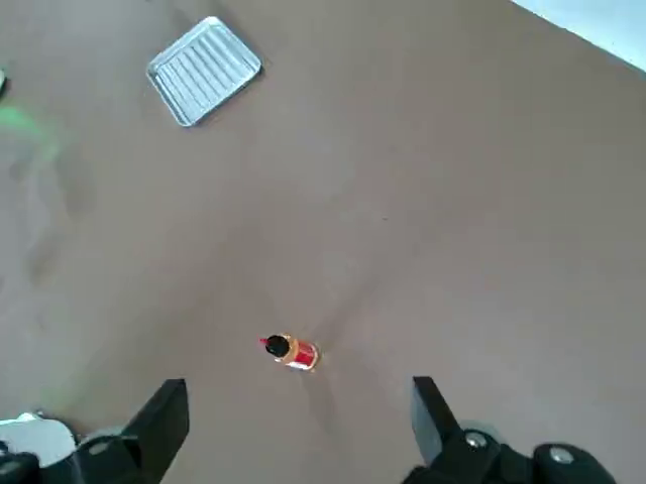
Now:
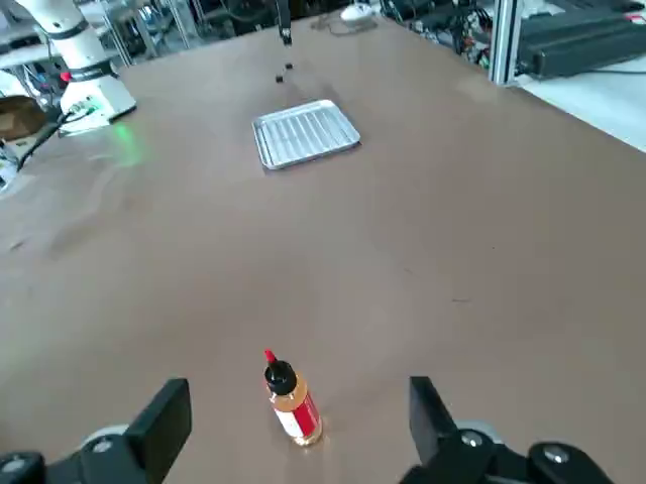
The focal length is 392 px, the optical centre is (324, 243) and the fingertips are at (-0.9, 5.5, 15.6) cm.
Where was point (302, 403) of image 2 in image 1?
[298, 352]
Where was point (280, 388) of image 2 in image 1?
[279, 353]
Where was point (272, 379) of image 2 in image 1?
[271, 351]
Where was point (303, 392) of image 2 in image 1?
[296, 346]
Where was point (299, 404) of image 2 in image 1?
[296, 353]
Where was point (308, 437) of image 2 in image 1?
[310, 364]
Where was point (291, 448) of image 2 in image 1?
[299, 374]
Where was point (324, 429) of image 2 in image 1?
[320, 351]
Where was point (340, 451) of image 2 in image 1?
[339, 364]
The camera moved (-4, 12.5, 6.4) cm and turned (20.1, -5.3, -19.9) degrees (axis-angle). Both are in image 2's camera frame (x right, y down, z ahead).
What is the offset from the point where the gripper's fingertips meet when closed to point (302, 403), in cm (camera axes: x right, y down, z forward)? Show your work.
Match in image 1: (298, 352)
Lens distortion: small
Corrected for the turn = (298, 352) rotated by (-20.1, 5.3, 19.9) degrees = (264, 507)
Disparity in y = 507 − 403 = 104 px
Pixels from centre = 507 − 243 = 264 px
Depth = (focal length × move down − pixels from centre × move ahead) / disparity = (392 × 12.5 − 264 × 6.4) / 104 = (4900 − 1689.6) / 104 = 3210.4 / 104 = 30.9 cm
Right of the camera = (x − centre x) × depth / focal length = (302 − 324) × 30.9 / 392 = -1.7 cm
Down from the camera = (y − centre y) × depth / focal length = (403 − 243) × 30.9 / 392 = 12.6 cm
From the fingertips = (right, down, depth) − fingertips = (-1.7, 12.6, 30.9) − (-0.9, 5.5, 15.6) = (-0.8, 7.1, 15.3) cm
Between the fingers? no
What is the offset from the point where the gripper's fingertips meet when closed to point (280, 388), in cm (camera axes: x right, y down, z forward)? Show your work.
Match in image 1: (279, 353)
Lens distortion: small
Corrected for the turn = (279, 353) rotated by (-20.1, 5.3, 19.9) degrees = (244, 499)
Disparity in y = 499 − 388 = 111 px
Pixels from centre = 499 − 243 = 256 px
Depth = (focal length × move down − pixels from centre × move ahead) / disparity = (392 × 12.5 − 256 × 6.4) / 111 = (4900 − 1638.4) / 111 = 3261.6 / 111 = 29.4 cm
Right of the camera = (x − centre x) × depth / focal length = (280 − 324) × 29.4 / 392 = -3.3 cm
Down from the camera = (y − centre y) × depth / focal length = (388 − 243) × 29.4 / 392 = 10.9 cm
From the fingertips = (right, down, depth) − fingertips = (-3.3, 10.9, 29.4) − (-0.9, 5.5, 15.6) = (-2.4, 5.4, 13.8) cm
Between the fingers? no
